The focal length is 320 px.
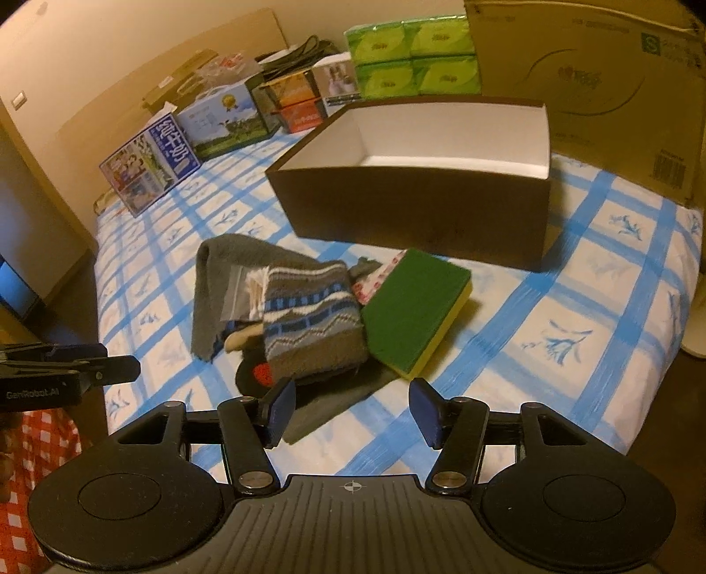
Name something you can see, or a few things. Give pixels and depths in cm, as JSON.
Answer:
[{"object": "green-and-yellow rectangular sponge", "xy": [413, 310], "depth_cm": 28.8}]

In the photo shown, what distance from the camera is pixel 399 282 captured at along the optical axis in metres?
0.307

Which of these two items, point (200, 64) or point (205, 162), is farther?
point (200, 64)

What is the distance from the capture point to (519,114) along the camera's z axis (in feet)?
1.280

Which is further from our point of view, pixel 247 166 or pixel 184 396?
pixel 247 166

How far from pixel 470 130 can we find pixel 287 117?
57.5 cm

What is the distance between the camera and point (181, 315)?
46.0cm

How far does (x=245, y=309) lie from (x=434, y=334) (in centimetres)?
19.7

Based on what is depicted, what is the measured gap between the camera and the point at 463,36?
1.386 feet

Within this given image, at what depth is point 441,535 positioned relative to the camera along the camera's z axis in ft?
0.137

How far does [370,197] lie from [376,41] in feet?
1.426

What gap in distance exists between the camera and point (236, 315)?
1.103ft

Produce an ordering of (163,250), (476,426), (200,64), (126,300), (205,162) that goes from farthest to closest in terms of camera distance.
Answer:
(200,64), (205,162), (163,250), (126,300), (476,426)

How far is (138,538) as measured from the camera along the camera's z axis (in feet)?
0.111

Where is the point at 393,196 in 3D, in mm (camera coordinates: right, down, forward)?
(45, -115, 341)

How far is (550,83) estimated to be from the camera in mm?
360

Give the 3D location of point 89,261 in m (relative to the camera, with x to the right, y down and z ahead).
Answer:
(-2.278, -0.370, 2.191)

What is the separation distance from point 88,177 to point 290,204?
62.91 inches
